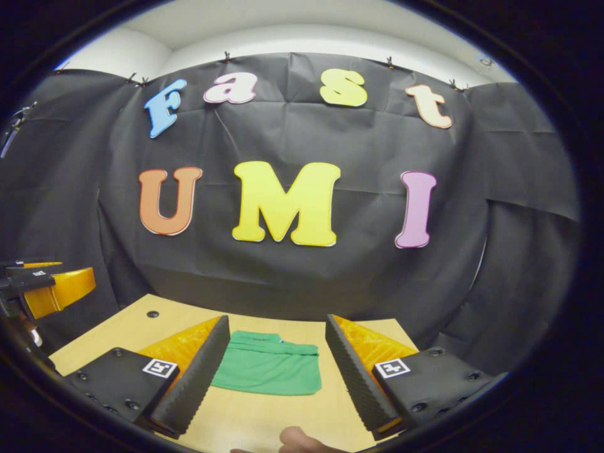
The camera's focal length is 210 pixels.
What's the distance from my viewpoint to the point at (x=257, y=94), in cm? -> 64.4 centimeters.
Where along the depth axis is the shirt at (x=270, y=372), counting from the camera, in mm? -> 411 millimeters.
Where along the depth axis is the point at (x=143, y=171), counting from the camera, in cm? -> 60.6 centimeters.
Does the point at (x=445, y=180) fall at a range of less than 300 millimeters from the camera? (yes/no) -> No.
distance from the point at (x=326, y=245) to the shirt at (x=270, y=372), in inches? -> 19.2 inches.
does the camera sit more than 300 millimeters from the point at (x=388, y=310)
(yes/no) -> Yes.
